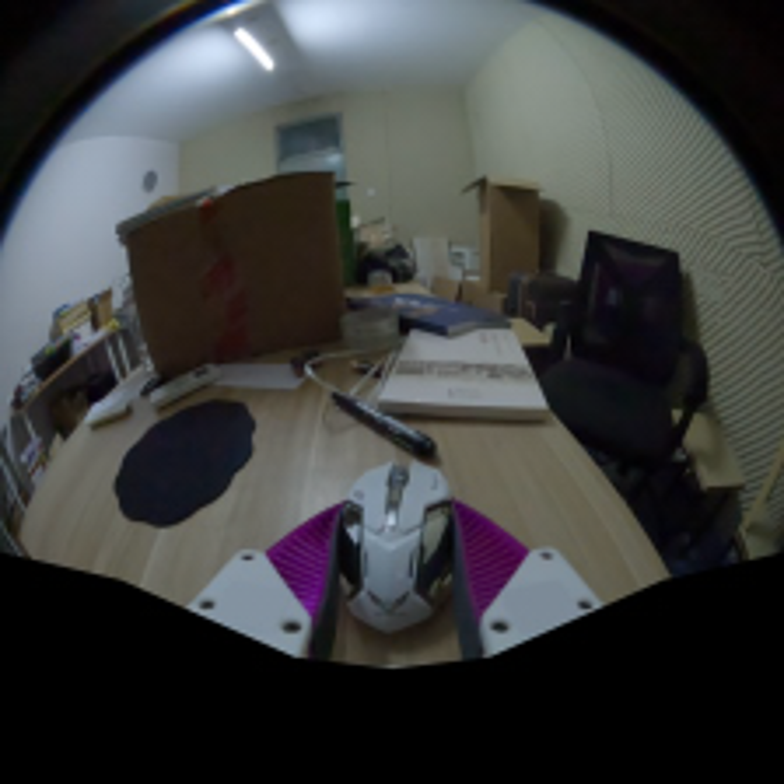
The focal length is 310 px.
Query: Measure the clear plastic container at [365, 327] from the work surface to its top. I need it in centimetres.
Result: 4.7 centimetres
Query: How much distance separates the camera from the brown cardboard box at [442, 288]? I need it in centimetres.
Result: 276.6 centimetres
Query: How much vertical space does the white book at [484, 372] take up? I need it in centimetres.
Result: 1.7 centimetres
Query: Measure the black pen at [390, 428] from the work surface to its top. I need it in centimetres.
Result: 1.6 centimetres
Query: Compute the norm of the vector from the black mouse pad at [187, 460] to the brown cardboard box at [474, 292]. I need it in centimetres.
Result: 226.7 centimetres
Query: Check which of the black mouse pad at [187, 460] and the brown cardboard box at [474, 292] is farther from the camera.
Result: the brown cardboard box
